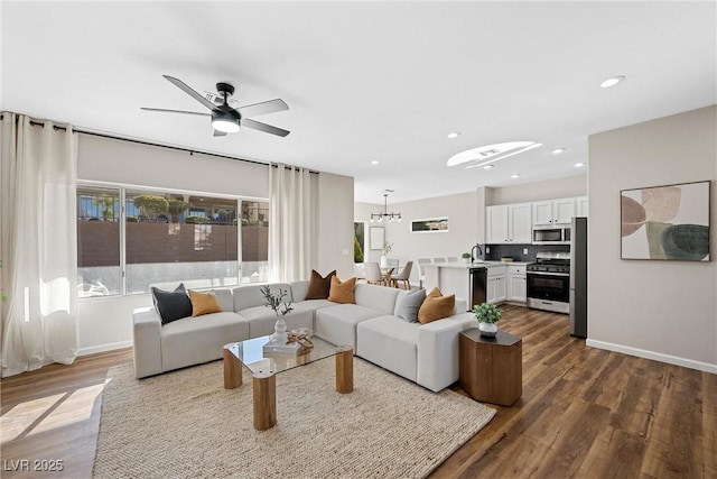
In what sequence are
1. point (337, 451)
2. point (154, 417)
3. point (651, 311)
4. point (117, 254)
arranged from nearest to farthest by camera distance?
point (337, 451) → point (154, 417) → point (651, 311) → point (117, 254)

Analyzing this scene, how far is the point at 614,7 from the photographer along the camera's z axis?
1.72 metres

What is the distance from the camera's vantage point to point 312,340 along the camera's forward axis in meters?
2.87

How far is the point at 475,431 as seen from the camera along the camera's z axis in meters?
2.08

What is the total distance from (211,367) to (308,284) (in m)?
1.80

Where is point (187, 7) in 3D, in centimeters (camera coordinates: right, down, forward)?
(-100, -136, 172)

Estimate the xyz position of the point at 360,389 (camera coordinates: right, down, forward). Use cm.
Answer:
(2, 136, 265)

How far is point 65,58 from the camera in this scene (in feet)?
7.20

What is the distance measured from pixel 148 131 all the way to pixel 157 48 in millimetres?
1951

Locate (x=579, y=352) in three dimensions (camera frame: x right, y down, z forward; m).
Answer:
(2.68, 1.37, 3.55)

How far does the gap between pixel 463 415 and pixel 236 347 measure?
2.02 meters

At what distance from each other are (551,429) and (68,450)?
3322 mm

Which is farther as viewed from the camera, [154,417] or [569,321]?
[569,321]

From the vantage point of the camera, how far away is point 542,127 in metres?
3.51

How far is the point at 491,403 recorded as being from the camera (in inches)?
96.5

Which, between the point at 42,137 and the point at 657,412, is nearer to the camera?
the point at 657,412

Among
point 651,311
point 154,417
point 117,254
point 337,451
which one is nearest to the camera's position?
point 337,451

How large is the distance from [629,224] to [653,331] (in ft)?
4.00

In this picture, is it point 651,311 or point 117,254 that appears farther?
point 117,254

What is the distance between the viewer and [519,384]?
249 cm

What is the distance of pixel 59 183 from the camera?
341cm

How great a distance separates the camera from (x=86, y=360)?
3.42 metres

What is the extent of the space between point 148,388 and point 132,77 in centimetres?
274
